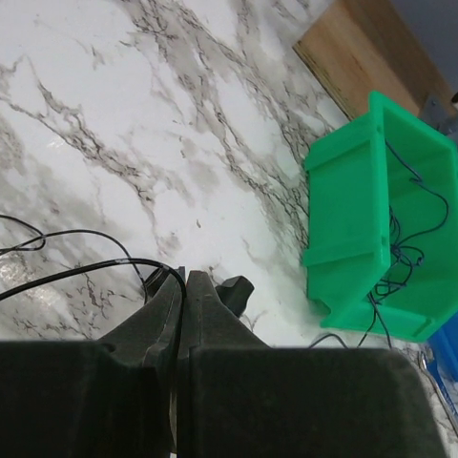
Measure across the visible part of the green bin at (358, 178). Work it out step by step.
True size ≈ 18.3 cm
Edges: (368, 111), (397, 336)
Size in pixels = √((397 − 368)² + (336 − 111)²) = 227 px
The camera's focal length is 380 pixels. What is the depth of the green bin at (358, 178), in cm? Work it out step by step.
Depth = focal length × true size ÷ size in pixels = 380 × 18.3 ÷ 227 = 30.6 cm
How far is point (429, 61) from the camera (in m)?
0.51
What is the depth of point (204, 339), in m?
0.08
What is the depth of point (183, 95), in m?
0.29
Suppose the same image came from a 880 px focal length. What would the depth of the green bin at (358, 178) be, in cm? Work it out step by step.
Depth = focal length × true size ÷ size in pixels = 880 × 18.3 ÷ 227 = 70.9 cm
